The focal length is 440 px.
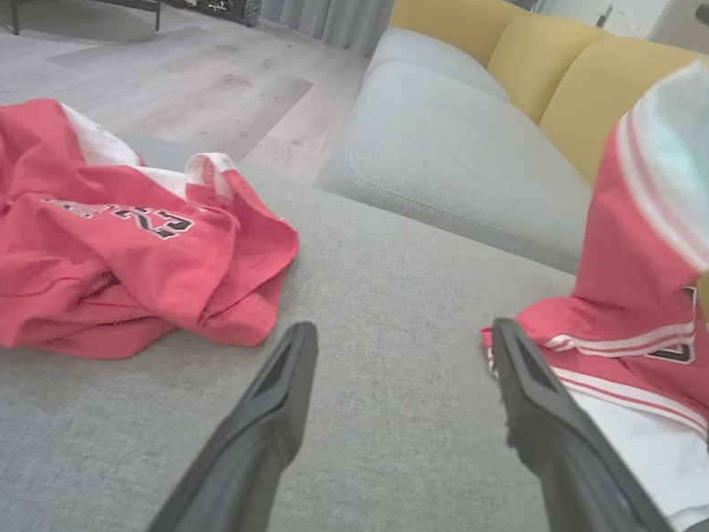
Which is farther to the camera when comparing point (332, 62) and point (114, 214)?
point (332, 62)

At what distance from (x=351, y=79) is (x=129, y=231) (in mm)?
2665

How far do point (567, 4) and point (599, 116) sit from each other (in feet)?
6.104

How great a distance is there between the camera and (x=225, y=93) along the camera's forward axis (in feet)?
5.787

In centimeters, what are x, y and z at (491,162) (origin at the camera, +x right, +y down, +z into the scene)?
(23.2, -17.5, 74.4)

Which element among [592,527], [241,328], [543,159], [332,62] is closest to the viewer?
[592,527]

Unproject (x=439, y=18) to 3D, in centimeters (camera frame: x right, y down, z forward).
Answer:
(48.8, -140.9, 255.9)

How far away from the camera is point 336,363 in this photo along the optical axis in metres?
0.250

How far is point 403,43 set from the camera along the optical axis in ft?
6.296

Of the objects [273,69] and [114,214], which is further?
[273,69]

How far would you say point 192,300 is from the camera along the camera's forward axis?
0.705 feet

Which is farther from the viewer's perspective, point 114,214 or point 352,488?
point 114,214

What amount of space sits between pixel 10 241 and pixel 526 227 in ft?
1.905

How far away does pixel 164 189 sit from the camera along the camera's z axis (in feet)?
1.014

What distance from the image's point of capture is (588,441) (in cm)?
6.3

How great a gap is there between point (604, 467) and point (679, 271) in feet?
0.920

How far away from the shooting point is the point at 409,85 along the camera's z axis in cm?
112.8

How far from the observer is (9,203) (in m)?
0.249

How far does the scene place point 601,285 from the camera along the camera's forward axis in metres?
0.308

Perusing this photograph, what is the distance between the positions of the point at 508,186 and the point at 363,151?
232mm

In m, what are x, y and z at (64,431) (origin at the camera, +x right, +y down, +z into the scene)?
(-0.119, 0.068, 0.188)

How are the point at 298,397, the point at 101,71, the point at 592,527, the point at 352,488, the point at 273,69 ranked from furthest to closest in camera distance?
the point at 273,69
the point at 101,71
the point at 352,488
the point at 298,397
the point at 592,527

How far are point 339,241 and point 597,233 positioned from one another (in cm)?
19.8
